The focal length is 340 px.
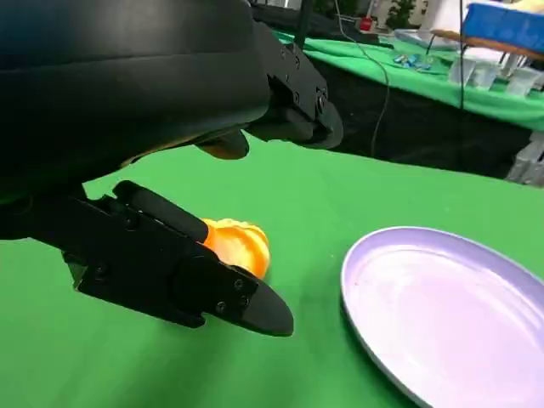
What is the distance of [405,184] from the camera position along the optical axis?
18.73 inches

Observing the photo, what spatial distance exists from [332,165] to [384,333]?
0.29 metres

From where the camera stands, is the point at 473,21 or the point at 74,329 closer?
the point at 74,329

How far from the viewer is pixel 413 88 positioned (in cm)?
76.7

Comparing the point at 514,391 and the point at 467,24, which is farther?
the point at 467,24

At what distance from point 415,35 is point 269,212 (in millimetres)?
1285

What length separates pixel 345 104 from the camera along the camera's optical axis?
78.9 cm

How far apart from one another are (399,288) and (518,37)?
32.42 inches

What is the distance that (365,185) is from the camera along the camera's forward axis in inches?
17.86

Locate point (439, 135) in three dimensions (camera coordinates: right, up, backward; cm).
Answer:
(39.8, 17.2, -81.7)

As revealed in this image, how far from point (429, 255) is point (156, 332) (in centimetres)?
25.4

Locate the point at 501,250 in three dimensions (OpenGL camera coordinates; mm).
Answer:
(255, -51, -375)

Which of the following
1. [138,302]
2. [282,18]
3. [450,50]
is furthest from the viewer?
[450,50]

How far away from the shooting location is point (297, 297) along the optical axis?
269mm

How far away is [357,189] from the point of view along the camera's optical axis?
1.446 ft

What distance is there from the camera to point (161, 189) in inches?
14.62

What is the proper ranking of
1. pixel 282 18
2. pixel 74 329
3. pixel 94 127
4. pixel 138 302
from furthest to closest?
pixel 282 18 > pixel 74 329 > pixel 138 302 > pixel 94 127

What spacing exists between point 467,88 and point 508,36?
17.2 cm

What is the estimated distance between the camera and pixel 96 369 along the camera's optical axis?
0.643 ft

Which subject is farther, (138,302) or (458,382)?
(458,382)

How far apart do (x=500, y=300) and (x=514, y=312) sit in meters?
0.01

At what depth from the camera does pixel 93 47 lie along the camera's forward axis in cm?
5.5

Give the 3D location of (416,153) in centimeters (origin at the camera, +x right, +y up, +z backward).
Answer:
(35.1, 13.1, -83.7)
